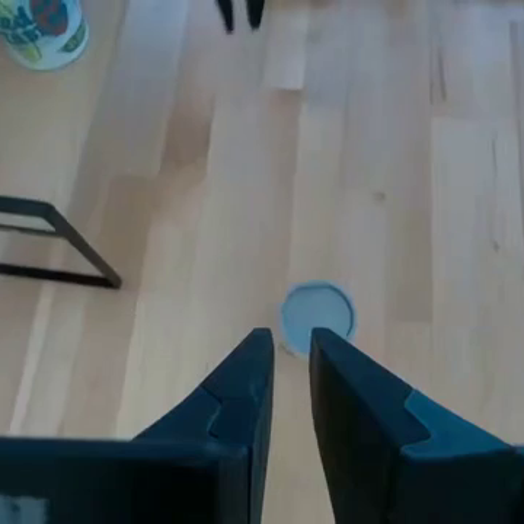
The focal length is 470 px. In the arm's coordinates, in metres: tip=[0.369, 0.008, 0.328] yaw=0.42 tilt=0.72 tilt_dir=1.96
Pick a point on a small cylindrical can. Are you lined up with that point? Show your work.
Small cylindrical can: pixel (42, 28)
Where the gripper would land if lowered vertically: (248, 425)
Error right in the picture: about -0.144 m
Error up in the picture: about 0.246 m
Picture right, in the arm's axes = (cos(yaw), sin(yaw)) = (cos(0.42), sin(0.42)) = (0.913, 0.408)
Picture up, in the arm's axes = (-sin(yaw), cos(yaw)) = (-0.408, 0.913)
Move = error right * picture right + error up * picture up = -0.144 * (0.913, 0.408) + 0.246 * (-0.408, 0.913) = (-0.232, 0.166) m
Goal = tip + move = (0.369, 0.008) + (-0.232, 0.166) = (0.137, 0.174) m
Length of the move = sqrt((-0.232)^2 + 0.166^2) = 0.285 m
Lined up (within 0.02 m)? 0.285 >= 0.02, so no
